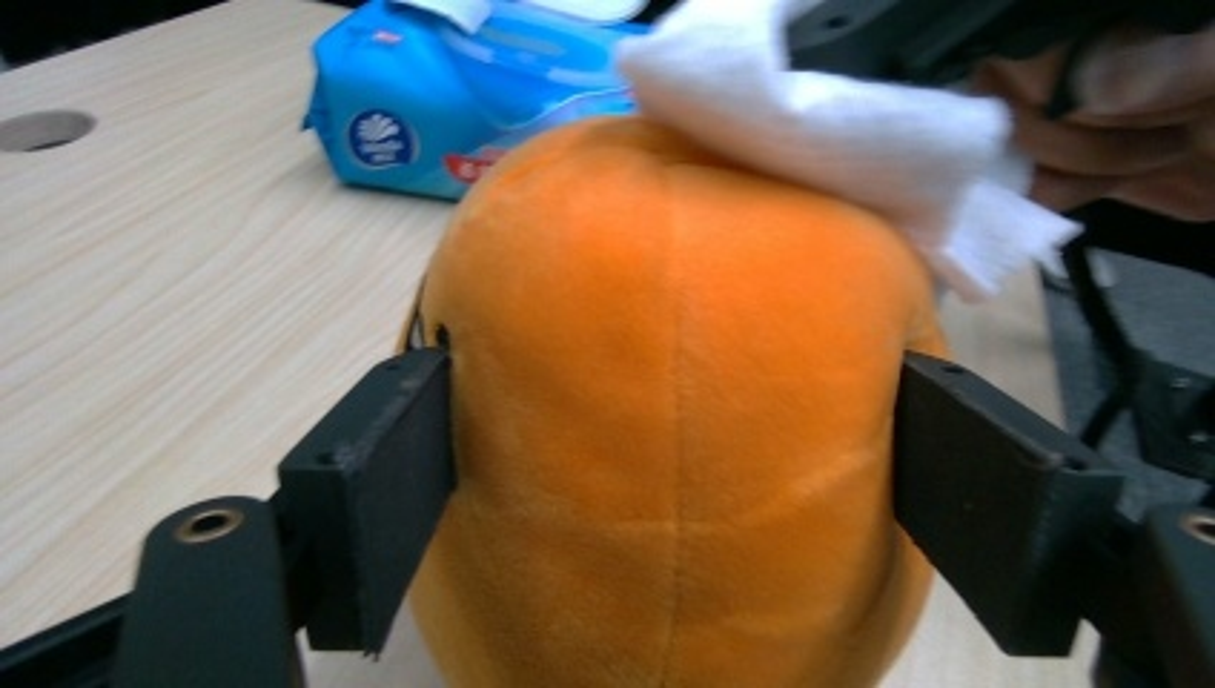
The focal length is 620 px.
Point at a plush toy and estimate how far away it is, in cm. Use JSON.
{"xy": [677, 308], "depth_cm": 7.2}
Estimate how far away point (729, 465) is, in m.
0.073
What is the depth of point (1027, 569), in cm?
6.7
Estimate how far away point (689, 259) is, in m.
0.073
